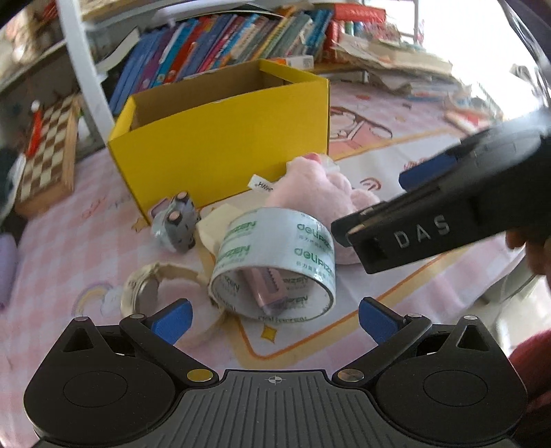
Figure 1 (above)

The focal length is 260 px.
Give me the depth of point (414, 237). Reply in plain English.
Seen from the camera, point (414, 237) lies at a depth of 8.4 centimetres.
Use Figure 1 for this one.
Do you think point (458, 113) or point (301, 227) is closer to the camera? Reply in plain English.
In the depth comparison of point (458, 113) and point (301, 227), the closer one is point (301, 227).
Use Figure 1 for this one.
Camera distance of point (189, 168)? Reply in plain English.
Point (189, 168) appears at a camera distance of 25.2 centimetres.
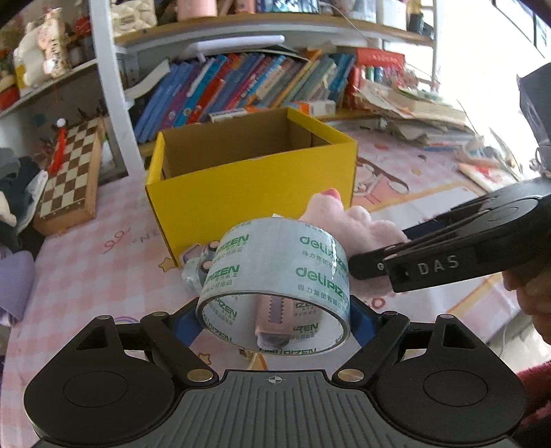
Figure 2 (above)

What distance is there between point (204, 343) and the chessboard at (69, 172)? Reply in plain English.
The distance separating point (204, 343) and the chessboard at (69, 172) is roughly 46.3 centimetres.
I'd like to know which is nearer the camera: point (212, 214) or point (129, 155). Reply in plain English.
For point (212, 214) versus point (129, 155), closer to the camera is point (212, 214).
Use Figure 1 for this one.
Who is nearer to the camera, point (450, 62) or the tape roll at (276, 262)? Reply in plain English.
Of the tape roll at (276, 262) and point (450, 62), the one nearer the lens is the tape roll at (276, 262).
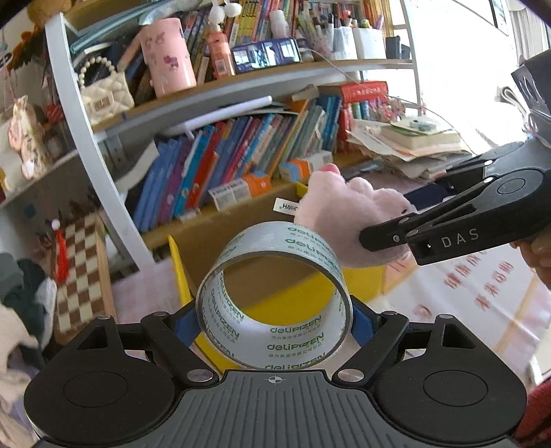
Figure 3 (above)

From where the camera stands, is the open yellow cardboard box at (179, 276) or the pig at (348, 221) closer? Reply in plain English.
From the camera's viewpoint, the closer of the open yellow cardboard box at (179, 276) and the pig at (348, 221) is the pig.
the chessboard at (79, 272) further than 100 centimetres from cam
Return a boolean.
False
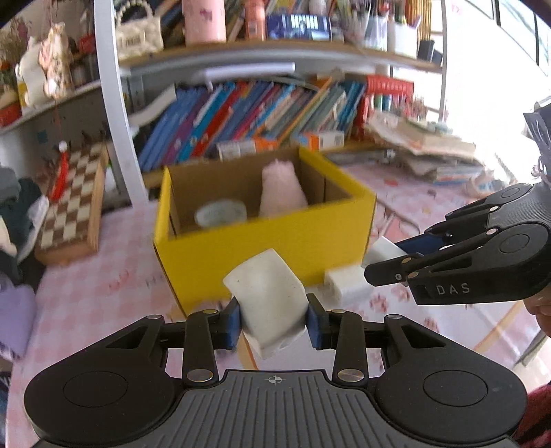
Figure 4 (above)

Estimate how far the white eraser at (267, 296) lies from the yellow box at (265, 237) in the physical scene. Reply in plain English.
The real-world distance between the yellow box at (265, 237) and the white eraser at (267, 296) is approximately 12.0 centimetres.
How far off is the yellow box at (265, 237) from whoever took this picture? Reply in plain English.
The picture puts the yellow box at (265, 237) at a depth of 25.1 centimetres.
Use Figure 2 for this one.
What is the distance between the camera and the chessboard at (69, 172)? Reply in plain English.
Looking through the camera, the chessboard at (69, 172) is about 39.4 centimetres away.
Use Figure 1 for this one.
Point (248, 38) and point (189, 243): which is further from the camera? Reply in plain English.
Comparing how far point (248, 38) and point (189, 243) are from the camera, the farther is point (248, 38).
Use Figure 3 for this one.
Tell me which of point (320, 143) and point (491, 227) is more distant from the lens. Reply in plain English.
Of point (320, 143) and point (491, 227), the more distant from the viewpoint is point (320, 143).
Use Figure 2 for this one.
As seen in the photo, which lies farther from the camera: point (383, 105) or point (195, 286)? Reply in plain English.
Given point (383, 105) and point (195, 286), the farther one from the lens is point (383, 105).
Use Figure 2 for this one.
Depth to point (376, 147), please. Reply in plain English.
The distance between the lens and point (376, 147) is 57.0 centimetres.
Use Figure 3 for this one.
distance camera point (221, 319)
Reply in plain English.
Along the camera's viewing axis, point (221, 319) is 13.5 centimetres out.
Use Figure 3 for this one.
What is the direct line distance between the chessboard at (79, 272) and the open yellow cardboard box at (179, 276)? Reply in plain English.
Taking depth into account, the chessboard at (79, 272) and the open yellow cardboard box at (179, 276) are 29.7 centimetres apart.
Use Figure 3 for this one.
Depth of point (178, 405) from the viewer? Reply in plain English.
Measured from the camera, point (178, 405) is 4.8 centimetres away.
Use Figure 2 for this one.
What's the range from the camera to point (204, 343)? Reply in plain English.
From where the picture was taken, point (204, 343) is about 22.7 centimetres away.
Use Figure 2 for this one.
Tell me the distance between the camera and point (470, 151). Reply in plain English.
Point (470, 151) is at a depth of 49.2 centimetres.
